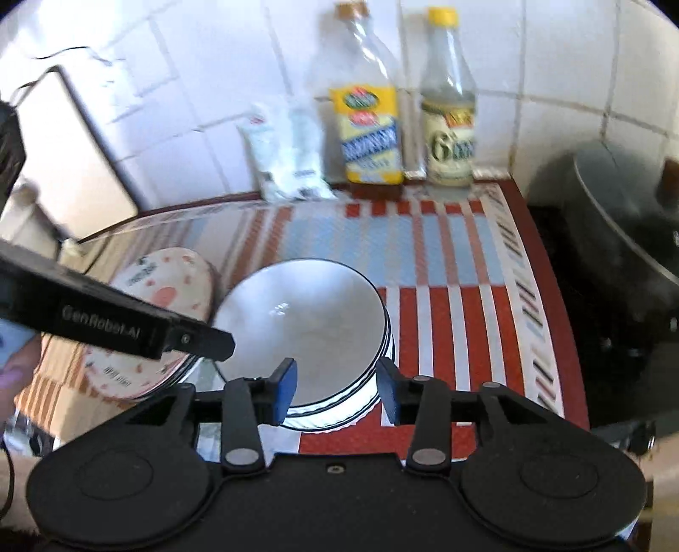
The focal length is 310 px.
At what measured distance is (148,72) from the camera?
0.31 m

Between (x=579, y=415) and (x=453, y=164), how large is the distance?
30.2 centimetres

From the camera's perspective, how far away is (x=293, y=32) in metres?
0.28

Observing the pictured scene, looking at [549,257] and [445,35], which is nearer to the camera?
[445,35]

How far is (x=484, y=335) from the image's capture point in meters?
0.27

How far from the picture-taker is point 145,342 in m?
0.11

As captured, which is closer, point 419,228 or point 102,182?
point 419,228

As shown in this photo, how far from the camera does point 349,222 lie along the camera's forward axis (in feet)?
1.29

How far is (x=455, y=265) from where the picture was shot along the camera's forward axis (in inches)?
12.80

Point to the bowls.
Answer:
(306, 323)

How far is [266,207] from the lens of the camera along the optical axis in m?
0.45

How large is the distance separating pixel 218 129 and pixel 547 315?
48.6 centimetres

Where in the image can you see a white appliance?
(64,161)

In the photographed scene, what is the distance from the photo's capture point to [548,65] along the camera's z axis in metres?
0.25

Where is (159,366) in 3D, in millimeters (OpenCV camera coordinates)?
(-185, 76, 292)

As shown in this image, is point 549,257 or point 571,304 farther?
point 549,257

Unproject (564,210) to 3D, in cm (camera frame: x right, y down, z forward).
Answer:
(26.4, -9.6, 28.5)

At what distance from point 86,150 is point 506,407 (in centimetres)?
65.1

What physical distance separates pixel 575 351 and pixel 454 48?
0.33 metres
